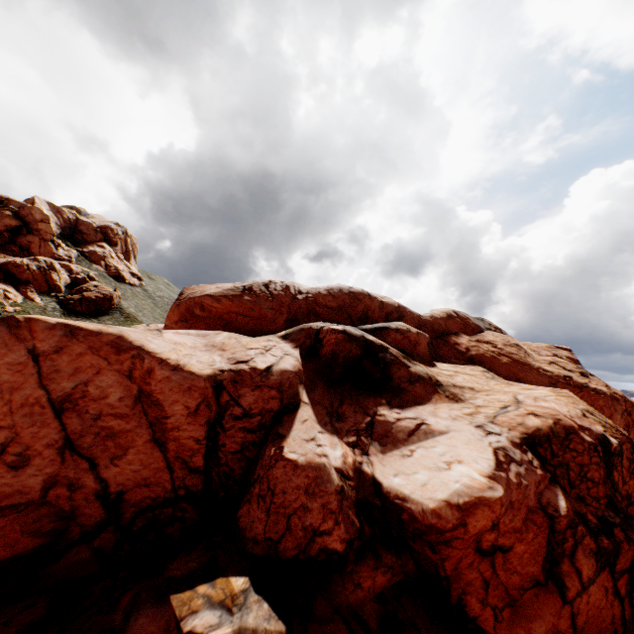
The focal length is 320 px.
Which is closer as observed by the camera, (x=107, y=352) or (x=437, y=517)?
(x=437, y=517)

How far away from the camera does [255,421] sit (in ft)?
53.4

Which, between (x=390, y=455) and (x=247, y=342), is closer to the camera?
(x=390, y=455)

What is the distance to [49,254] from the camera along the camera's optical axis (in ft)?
195

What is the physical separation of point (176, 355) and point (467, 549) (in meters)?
15.5

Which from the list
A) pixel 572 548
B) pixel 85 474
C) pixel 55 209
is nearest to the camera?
pixel 572 548

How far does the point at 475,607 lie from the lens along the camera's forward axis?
11.3m

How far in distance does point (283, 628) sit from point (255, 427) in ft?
25.9

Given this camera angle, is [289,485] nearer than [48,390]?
Yes

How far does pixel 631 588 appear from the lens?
13289 mm

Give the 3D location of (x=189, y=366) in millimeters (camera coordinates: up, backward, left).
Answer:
(-2567, -16594, 6663)

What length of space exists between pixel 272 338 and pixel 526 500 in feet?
54.8

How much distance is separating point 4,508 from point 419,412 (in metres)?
19.4

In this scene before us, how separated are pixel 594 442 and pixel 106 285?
74.6 meters

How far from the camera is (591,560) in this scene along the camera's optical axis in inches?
489

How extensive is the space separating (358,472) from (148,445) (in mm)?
10062

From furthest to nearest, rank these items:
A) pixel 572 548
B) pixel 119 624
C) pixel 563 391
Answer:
pixel 563 391
pixel 572 548
pixel 119 624

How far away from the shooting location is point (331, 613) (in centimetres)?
1053

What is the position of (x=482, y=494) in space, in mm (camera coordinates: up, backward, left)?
(-6657, -11867, -6212)

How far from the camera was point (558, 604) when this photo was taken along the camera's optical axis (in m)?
11.7

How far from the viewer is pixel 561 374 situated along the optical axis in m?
28.6

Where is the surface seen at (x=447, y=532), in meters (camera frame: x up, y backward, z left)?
(-7.66, -11.27, -4.63)

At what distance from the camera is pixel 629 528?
43.5ft
